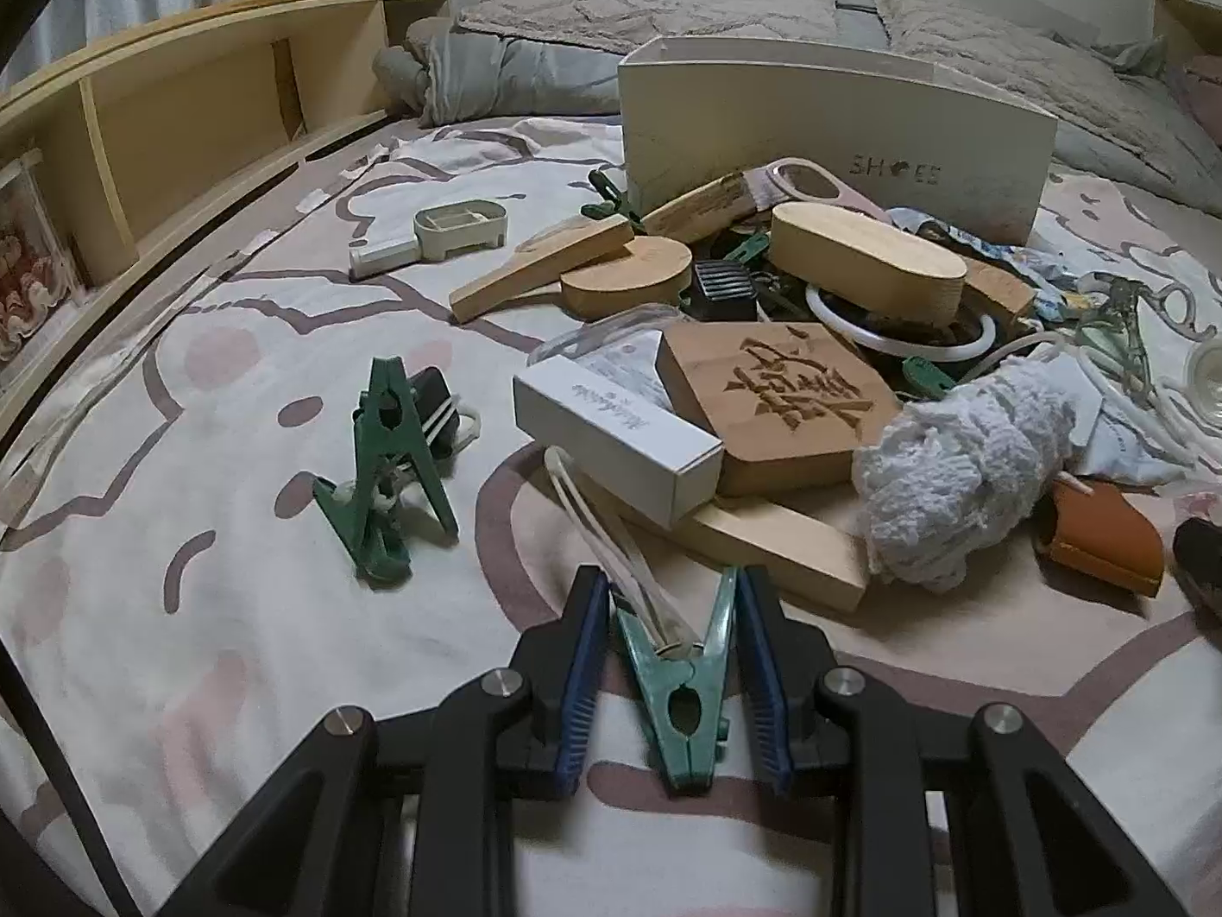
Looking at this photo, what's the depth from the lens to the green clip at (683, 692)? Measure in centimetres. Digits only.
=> 10.3
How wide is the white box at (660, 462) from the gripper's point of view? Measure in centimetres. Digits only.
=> 2.5
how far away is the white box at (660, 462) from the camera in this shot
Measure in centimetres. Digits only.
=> 12.4
